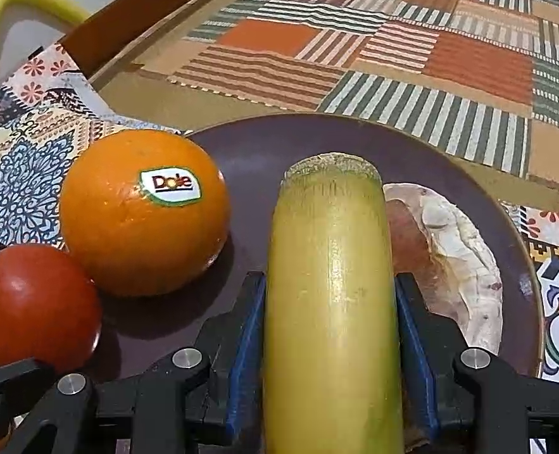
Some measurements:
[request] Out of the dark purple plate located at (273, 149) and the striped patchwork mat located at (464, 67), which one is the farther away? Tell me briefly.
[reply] The striped patchwork mat is more distant.
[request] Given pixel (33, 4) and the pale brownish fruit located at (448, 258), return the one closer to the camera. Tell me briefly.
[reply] Pretty sure it's the pale brownish fruit located at (448, 258).
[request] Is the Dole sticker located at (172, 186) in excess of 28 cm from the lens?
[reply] nope
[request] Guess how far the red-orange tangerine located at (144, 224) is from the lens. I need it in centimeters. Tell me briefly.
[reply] Its depth is about 11.9 cm.
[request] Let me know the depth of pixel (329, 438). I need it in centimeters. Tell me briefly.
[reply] Depth: 8.0 cm.
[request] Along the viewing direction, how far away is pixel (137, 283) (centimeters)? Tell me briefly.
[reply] Maybe 12.9 cm.
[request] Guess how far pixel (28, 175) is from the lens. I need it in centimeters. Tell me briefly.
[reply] Its depth is about 23.9 cm.
